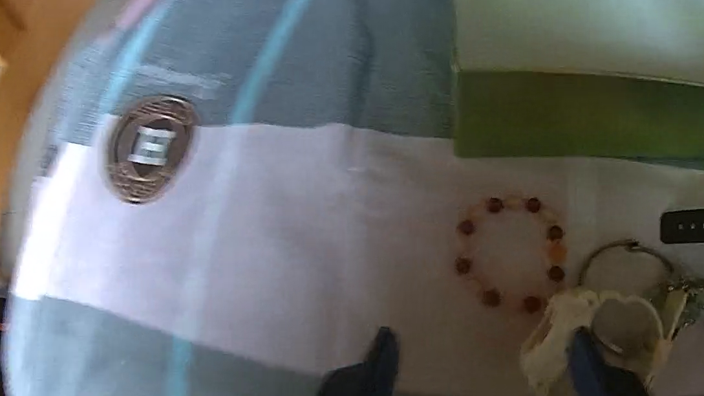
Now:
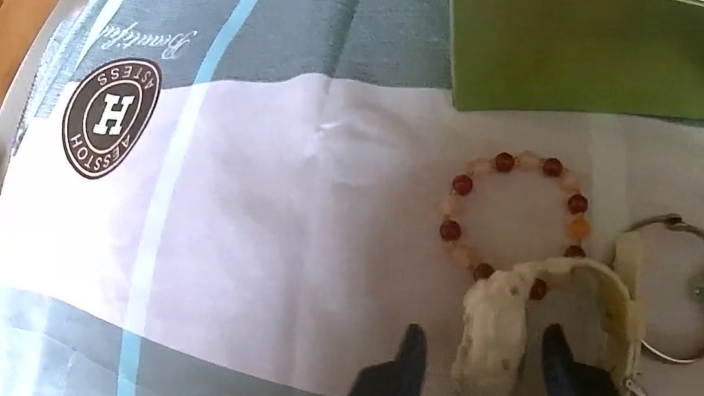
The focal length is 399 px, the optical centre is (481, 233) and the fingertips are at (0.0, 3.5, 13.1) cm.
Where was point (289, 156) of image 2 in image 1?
[322, 194]
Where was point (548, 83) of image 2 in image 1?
[532, 138]
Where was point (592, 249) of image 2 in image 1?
[567, 268]
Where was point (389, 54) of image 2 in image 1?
[401, 106]
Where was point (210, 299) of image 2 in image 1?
[257, 310]
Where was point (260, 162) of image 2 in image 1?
[297, 197]
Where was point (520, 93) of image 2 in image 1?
[510, 143]
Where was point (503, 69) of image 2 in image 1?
[497, 128]
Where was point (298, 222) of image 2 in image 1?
[333, 247]
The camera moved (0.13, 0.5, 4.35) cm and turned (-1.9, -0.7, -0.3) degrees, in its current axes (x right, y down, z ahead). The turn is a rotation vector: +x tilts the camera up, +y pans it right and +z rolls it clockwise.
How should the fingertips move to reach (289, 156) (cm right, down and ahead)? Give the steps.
Same point in image 1: (322, 194)
Lens distortion: too large to triangulate
Depth ≈ 15.4 cm
Right of the camera ≈ -8.2 cm
Down from the camera ≈ -3.3 cm
From the fingertips = (right, down, depth) - fingertips = (-8.2, -3.3, 15.4) - (0.0, 3.5, 13.1) = (-8.2, -6.8, 2.3) cm
Would closing now pinch that exact spot? no
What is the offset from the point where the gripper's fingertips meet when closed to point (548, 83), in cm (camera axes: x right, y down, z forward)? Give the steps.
Same point in image 1: (532, 138)
Lens distortion: too large to triangulate
Depth ≈ 14.4 cm
Right of the camera ≈ 2.6 cm
Down from the camera ≈ -5.8 cm
From the fingertips = (right, down, depth) - fingertips = (2.6, -5.8, 14.4) - (0.0, 3.5, 13.1) = (2.6, -9.3, 1.3) cm
Would closing now pinch that exact spot? no
